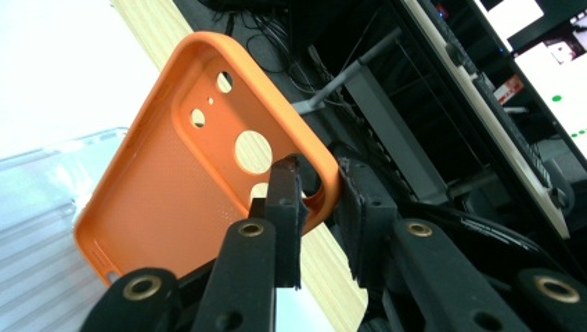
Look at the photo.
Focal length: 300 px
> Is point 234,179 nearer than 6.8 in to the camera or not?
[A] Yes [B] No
[A] Yes
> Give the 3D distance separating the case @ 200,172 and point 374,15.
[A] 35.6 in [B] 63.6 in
[B] 63.6 in
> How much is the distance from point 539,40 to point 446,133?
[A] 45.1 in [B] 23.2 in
[B] 23.2 in
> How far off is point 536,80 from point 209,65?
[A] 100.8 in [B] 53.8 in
[B] 53.8 in
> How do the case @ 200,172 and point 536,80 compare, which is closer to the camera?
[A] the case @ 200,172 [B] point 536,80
[A] the case @ 200,172
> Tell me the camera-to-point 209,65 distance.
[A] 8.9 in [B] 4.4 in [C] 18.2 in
[B] 4.4 in
